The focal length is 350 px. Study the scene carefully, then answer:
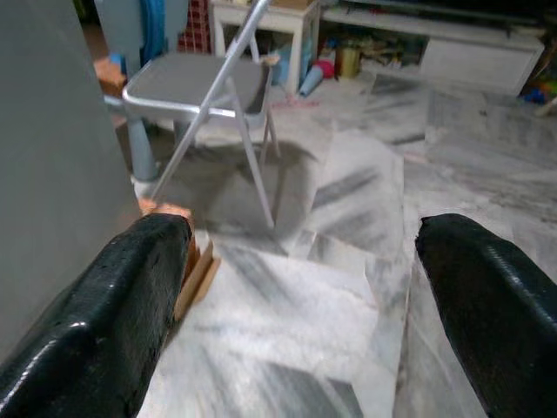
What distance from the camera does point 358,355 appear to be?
0.832 metres

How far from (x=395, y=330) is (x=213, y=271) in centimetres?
50.2

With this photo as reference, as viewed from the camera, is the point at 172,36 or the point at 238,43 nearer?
the point at 238,43

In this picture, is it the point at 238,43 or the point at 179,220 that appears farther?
the point at 238,43

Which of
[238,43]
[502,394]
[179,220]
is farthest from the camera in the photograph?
[238,43]

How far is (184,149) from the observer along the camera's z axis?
91.2 centimetres

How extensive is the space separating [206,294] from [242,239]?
21.0cm

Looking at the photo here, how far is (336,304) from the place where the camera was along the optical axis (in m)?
0.923

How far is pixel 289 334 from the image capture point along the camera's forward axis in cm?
85.7

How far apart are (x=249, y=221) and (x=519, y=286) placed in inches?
41.74

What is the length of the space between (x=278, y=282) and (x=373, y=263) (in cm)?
28.8

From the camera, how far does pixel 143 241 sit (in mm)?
74

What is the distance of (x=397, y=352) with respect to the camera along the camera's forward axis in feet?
2.765

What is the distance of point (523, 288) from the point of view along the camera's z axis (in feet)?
0.208

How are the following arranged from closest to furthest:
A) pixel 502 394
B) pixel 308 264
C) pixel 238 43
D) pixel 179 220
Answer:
pixel 502 394
pixel 179 220
pixel 238 43
pixel 308 264

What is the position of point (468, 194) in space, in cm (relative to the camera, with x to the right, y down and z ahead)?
(69.2, -4.5, 128.2)

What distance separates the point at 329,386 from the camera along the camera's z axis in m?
0.781

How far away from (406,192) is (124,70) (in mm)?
1011

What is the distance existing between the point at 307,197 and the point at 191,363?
0.646 metres

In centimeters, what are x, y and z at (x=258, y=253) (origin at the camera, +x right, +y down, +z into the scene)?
(-6.5, 13.8, 102.5)

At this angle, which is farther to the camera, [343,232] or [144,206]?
[343,232]

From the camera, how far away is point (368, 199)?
1.222 meters

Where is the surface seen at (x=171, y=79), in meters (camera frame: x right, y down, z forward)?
(-0.297, -0.347, 0.951)
